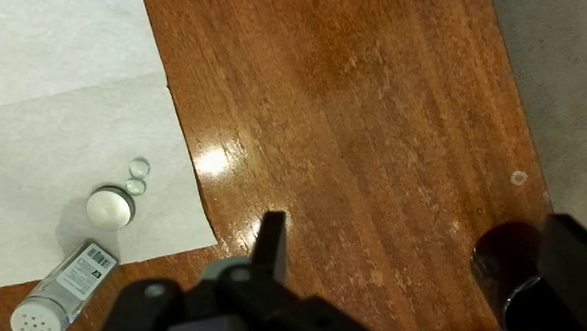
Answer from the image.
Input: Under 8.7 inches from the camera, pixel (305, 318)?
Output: Yes.
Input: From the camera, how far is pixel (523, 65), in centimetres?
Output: I'd say 114.2 centimetres.
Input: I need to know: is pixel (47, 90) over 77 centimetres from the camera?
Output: No.
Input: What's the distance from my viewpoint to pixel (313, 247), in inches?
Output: Close to 18.7 inches.
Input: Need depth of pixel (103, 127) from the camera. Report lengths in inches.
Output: Maybe 17.7 inches.
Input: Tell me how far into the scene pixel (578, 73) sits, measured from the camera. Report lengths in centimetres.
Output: Somewhere near 113.6 centimetres.
